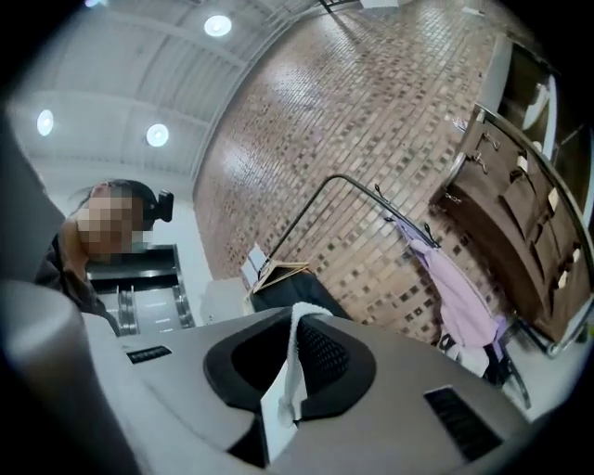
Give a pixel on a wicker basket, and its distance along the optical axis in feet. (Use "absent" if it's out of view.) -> absent
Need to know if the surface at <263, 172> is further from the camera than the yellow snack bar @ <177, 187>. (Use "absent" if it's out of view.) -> absent
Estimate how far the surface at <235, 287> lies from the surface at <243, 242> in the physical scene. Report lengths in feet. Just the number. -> 1.8
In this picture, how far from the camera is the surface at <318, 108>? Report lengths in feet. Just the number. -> 3.3
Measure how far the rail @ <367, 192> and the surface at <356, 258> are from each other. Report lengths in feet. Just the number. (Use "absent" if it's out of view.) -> 1.4
